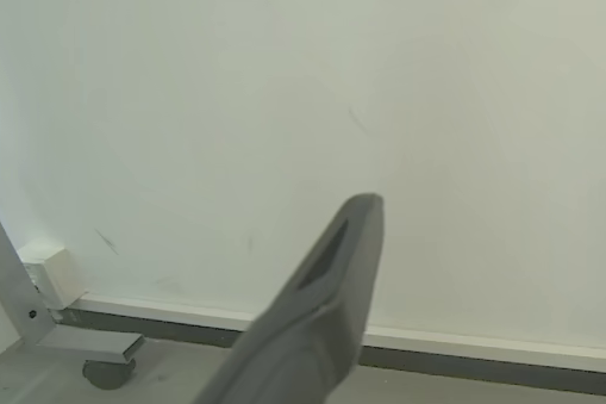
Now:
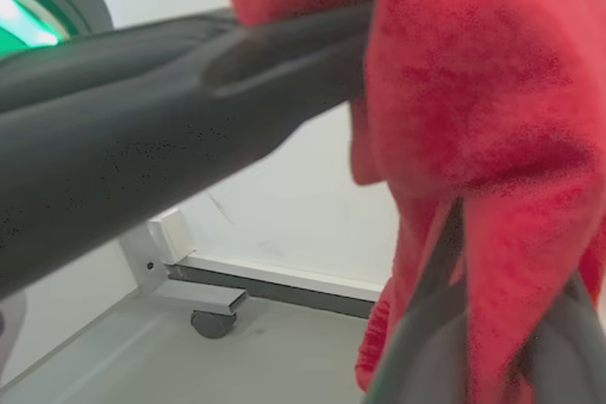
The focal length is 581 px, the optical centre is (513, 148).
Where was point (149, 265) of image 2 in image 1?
[31, 313]
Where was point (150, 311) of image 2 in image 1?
[37, 364]
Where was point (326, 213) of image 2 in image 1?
[228, 241]
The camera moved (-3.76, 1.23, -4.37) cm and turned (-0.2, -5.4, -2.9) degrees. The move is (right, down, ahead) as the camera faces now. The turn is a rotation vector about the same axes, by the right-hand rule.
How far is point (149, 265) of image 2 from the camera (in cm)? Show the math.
In image 1: (31, 313)
Lens distortion: too large to triangulate
Estimated depth ~ 87.4 cm
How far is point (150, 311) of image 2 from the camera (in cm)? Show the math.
In image 1: (37, 364)
Lens distortion: too large to triangulate
Estimated depth ~ 93.4 cm
